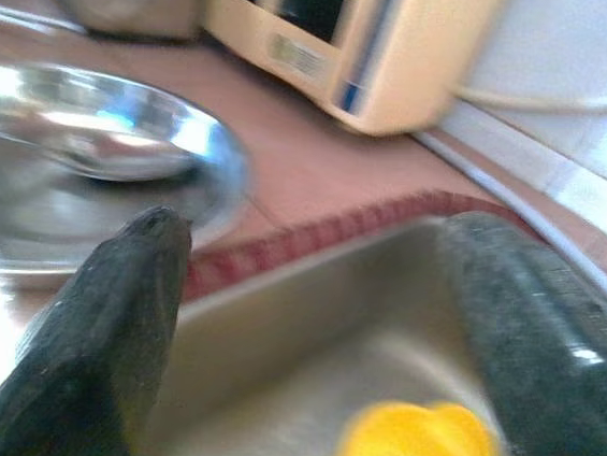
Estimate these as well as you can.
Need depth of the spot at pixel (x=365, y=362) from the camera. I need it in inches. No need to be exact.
That's 14in.

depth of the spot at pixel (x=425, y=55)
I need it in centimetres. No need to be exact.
The spot at pixel (x=425, y=55) sits about 30cm away.

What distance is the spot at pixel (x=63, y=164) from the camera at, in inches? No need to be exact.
Estimated at 8in.

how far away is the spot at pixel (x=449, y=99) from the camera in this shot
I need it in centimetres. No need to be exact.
It's roughly 39cm from the lens.

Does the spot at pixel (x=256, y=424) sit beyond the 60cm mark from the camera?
No.

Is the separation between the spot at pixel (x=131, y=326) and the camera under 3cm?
No.

